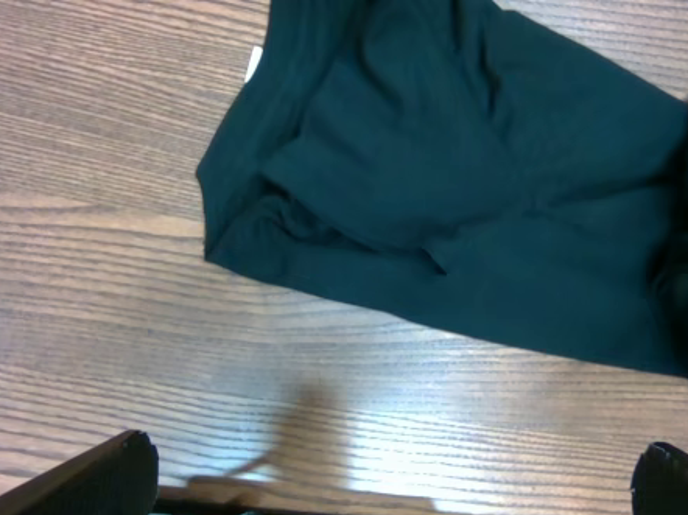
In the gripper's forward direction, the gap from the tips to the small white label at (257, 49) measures 31.4 cm.
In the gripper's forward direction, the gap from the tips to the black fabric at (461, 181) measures 29.9 cm.
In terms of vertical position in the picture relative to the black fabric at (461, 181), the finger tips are further down.
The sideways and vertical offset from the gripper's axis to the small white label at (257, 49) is 9.8 cm to the left and 6.3 cm up.
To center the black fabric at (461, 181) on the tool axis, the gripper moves 4.6 cm to the right and 2.6 cm down.
